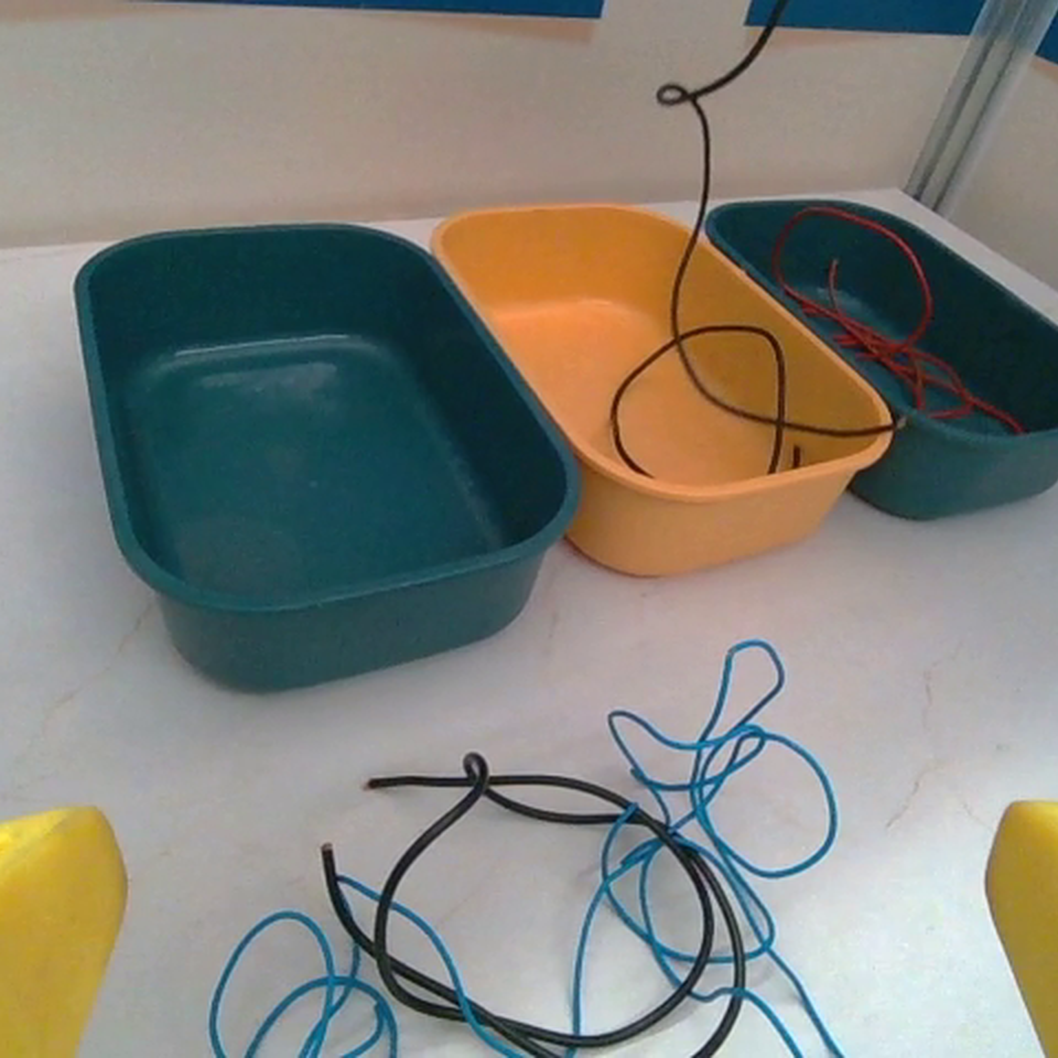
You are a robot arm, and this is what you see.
How far is the yellow bin at x=565, y=281 from me, looking through this camera in cm?
Answer:
52.6cm
To pick up the dark teal bin at x=340, y=479, how wide is it across in cm?
Answer:
16.1cm
From the camera, how far is the dark teal bin at x=340, y=479 in cm?
Answer:
39.6cm
Distance, the yellow bin at x=565, y=281 to the dark teal bin at x=340, y=479 in cm?
Answer:
21.1cm
